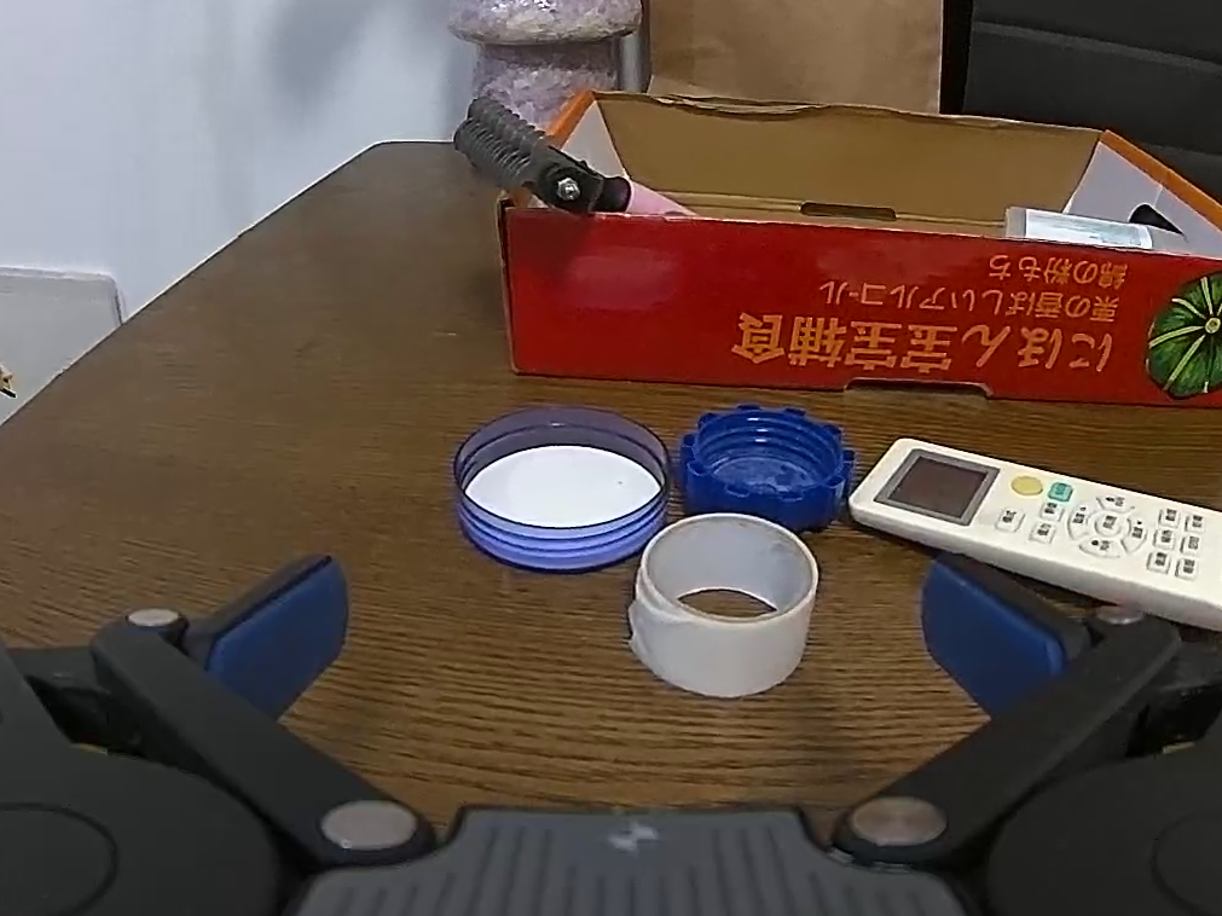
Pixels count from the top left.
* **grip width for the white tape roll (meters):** 0.04
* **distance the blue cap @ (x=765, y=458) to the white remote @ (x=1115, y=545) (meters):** 0.11
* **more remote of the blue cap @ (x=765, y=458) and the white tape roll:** blue cap
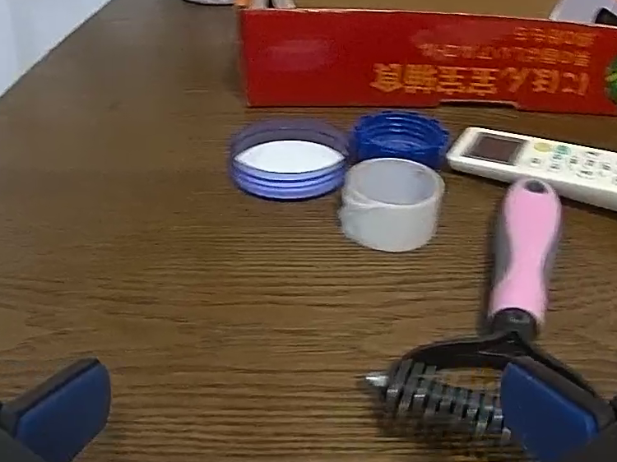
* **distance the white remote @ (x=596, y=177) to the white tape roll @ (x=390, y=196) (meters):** 0.11
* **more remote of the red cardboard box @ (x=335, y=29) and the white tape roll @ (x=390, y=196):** red cardboard box
